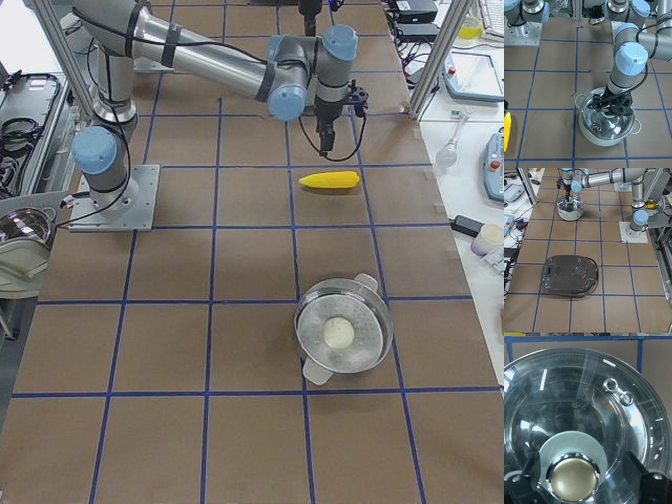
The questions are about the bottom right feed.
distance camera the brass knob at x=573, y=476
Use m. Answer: 0.129 m
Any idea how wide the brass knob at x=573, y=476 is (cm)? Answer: 3.7 cm
